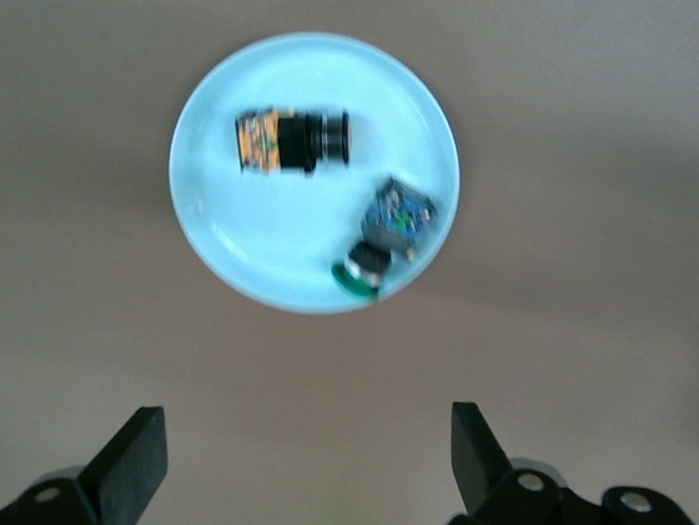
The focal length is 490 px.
Input: How much lateral travel brings the tool tip in line with the pale blue round plate located at column 221, row 226?
Output: left by 75 mm
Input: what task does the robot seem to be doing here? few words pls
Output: Picking or placing small electronic parts
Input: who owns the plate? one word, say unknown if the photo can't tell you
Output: Unknown
Input: Give me the side offset to the spot located at column 292, row 141, measured from the fingertips.
Output: left by 19 mm
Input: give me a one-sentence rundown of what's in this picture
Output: Two small electronic parts with black cylindrical sections sit on a light blue round plate on a plain surface, with two dark gripper fingers at the bottom edge.
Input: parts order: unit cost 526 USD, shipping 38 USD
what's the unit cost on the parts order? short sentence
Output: The unit cost is 526 USD.
